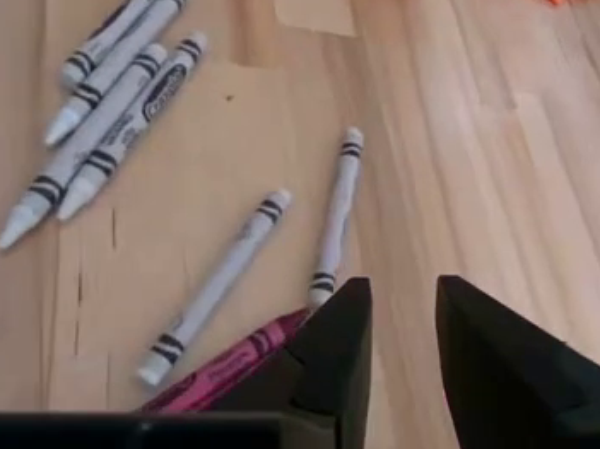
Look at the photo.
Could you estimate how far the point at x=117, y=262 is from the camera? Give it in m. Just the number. 0.186
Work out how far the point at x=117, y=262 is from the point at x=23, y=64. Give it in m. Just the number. 0.078
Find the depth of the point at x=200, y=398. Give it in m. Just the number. 0.174
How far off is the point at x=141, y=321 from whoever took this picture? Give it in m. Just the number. 0.182
